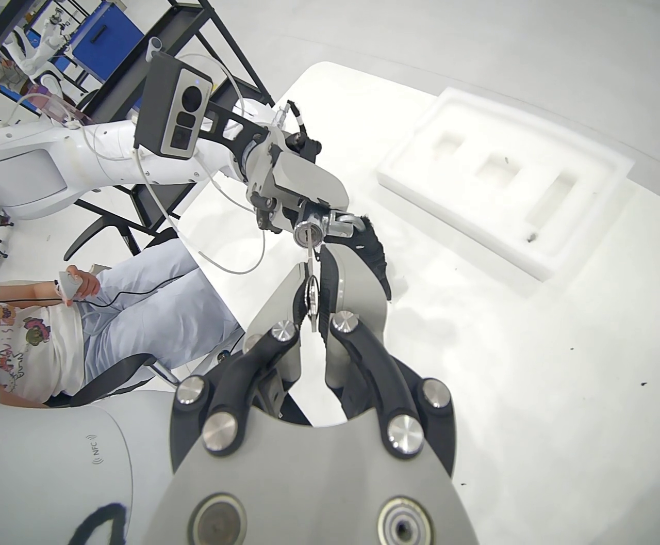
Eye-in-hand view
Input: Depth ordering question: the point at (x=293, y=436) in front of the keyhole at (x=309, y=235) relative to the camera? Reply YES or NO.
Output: YES
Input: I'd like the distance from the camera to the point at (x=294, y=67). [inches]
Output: It's 66.2 inches away.
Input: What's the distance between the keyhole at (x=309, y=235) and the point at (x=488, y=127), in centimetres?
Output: My estimate is 42.1 centimetres.
